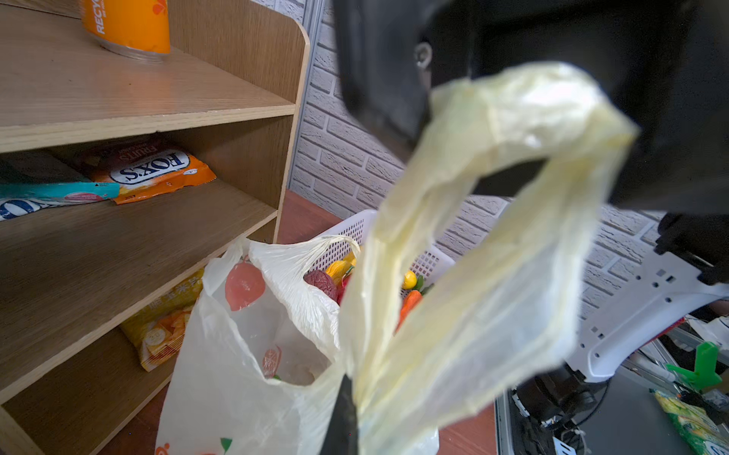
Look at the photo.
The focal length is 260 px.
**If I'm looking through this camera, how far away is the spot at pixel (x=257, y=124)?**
approx. 14.1 inches

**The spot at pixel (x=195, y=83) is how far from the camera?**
approx. 10.1 inches

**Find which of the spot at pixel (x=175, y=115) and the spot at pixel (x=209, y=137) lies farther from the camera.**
the spot at pixel (x=209, y=137)

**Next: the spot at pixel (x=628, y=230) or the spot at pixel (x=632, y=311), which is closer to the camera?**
the spot at pixel (x=632, y=311)

